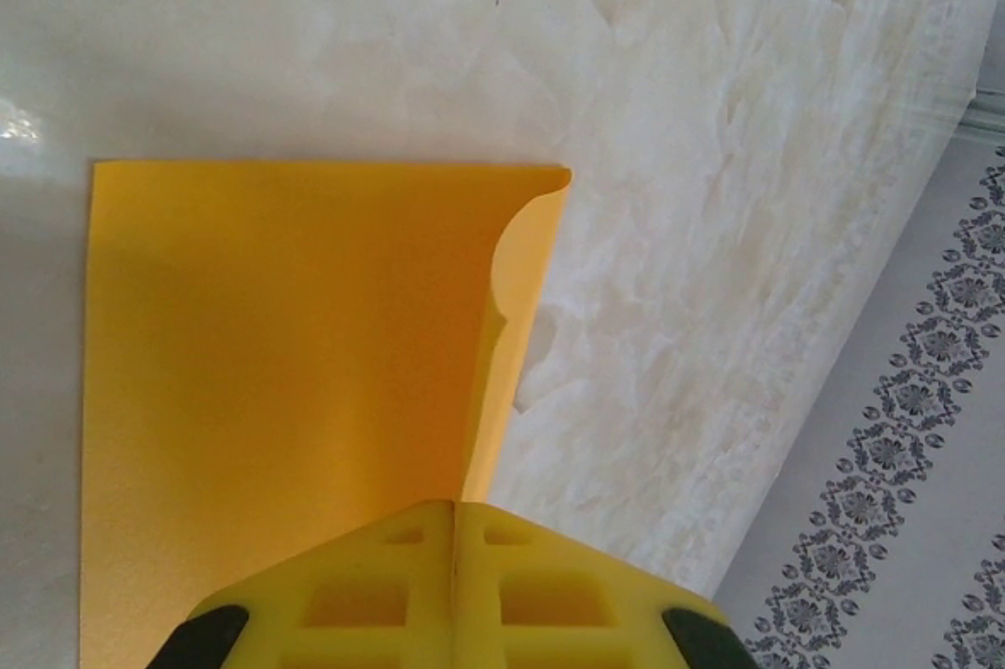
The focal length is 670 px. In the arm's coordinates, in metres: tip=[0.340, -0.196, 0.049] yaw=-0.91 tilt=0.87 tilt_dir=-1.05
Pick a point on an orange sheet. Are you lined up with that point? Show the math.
Orange sheet: pixel (307, 329)
Where the gripper would land if it went straight down: (306, 428)
Gap right in the picture ≈ 0.003 m
Gap up in the picture ≈ 0.019 m
Picture right, in the arm's axes = (cos(yaw), sin(yaw)) = (cos(-0.91), sin(-0.91)) = (0.614, -0.790)
Picture up, in the arm's axes = (-sin(yaw), cos(yaw)) = (0.790, 0.614)
Move = gap right × picture right + gap up × picture up = 0.003 × (0.614, -0.790) + 0.019 × (0.790, 0.614) = (0.017, 0.009) m
New position = tip + move = (0.340, -0.196) + (0.017, 0.009) = (0.357, -0.187) m
Distance to move = √(0.017² + 0.009²) = 0.019 m
Lined up (within 0.02 m)? 0.019 < 0.02, so yes
